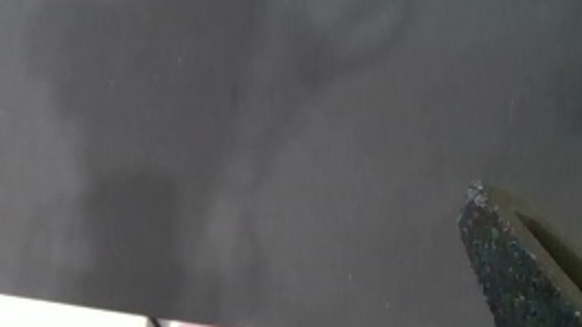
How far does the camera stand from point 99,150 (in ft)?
1.102

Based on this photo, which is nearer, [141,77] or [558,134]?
[141,77]

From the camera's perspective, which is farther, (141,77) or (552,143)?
(552,143)

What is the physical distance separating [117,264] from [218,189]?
6.8 cm

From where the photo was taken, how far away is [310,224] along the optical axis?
369 millimetres

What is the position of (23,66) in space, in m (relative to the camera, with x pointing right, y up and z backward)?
(-0.122, 0.045, -0.312)

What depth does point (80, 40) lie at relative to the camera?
12.30 inches

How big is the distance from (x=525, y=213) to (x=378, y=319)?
28.8 centimetres

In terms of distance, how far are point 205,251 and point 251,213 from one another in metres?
0.031

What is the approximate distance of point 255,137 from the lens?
0.345 m

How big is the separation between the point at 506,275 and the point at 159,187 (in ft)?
0.817

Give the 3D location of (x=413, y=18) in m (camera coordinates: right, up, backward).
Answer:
(0.050, 0.062, -0.332)

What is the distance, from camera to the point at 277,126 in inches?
13.55

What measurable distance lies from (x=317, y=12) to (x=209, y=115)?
0.066m

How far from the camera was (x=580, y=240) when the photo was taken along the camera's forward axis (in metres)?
0.394

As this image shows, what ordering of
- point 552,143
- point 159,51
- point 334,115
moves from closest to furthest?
point 159,51 → point 334,115 → point 552,143

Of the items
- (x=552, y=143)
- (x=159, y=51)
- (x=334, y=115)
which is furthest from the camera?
(x=552, y=143)

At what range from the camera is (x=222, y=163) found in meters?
0.348

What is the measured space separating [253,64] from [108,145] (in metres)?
0.078

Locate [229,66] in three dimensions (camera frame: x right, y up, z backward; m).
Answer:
(-0.029, 0.044, -0.328)

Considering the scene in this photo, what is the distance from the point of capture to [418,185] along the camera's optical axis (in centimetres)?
36.8

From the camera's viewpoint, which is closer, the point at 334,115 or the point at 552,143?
the point at 334,115

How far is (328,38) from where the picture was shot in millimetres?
330
